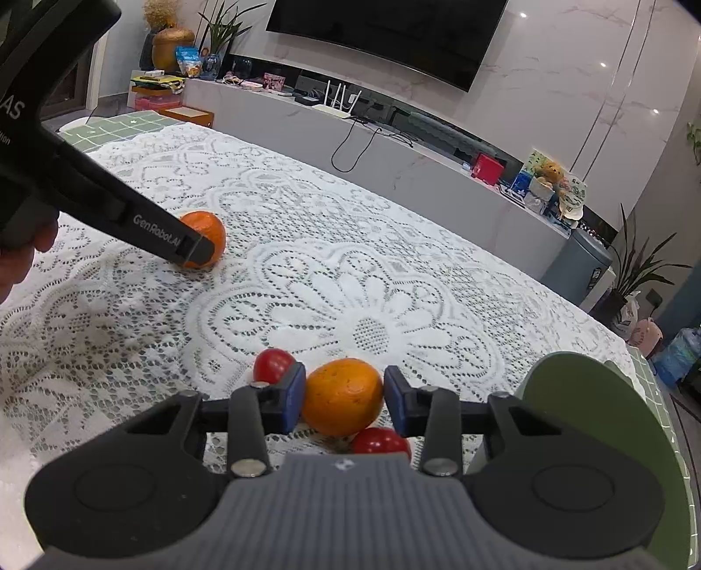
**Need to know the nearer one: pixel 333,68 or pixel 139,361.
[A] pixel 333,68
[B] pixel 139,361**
B

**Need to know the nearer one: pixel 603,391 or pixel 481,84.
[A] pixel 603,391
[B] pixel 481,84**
A

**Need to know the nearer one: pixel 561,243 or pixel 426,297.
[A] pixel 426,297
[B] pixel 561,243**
A

